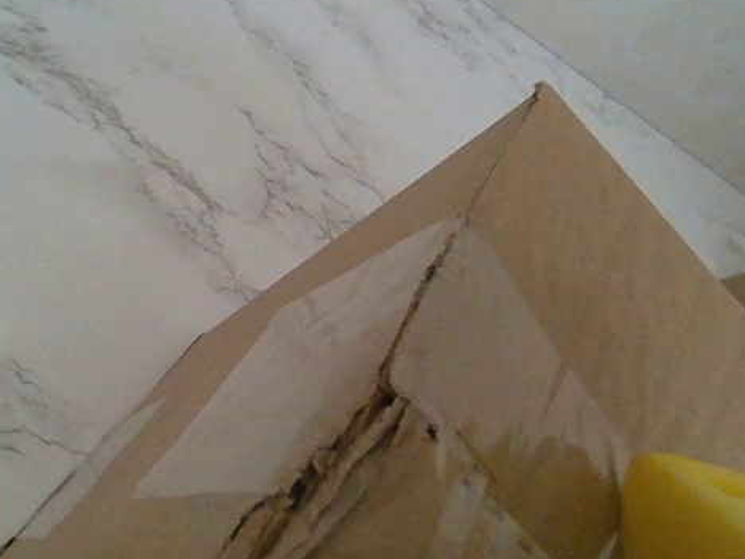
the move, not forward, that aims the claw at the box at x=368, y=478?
Shift 0.8 centimetres to the right and 2.1 centimetres up.
